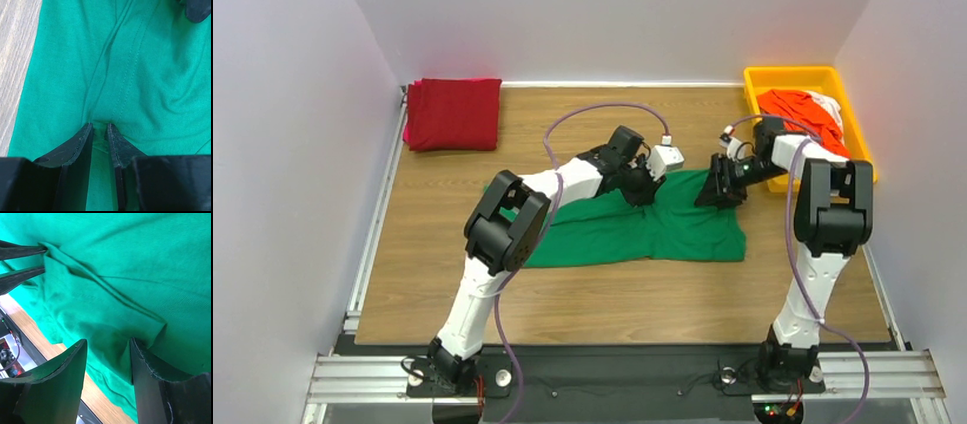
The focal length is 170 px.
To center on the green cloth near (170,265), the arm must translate right.
